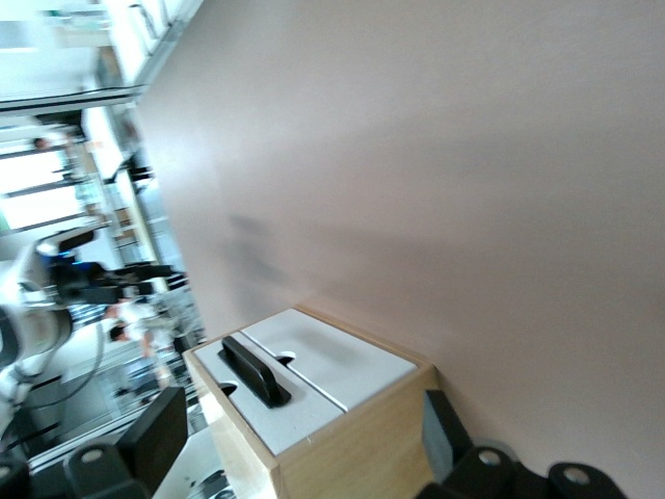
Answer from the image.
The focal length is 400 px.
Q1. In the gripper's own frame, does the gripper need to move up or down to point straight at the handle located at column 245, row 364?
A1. down

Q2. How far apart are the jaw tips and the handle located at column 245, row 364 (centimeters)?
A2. 35.8cm

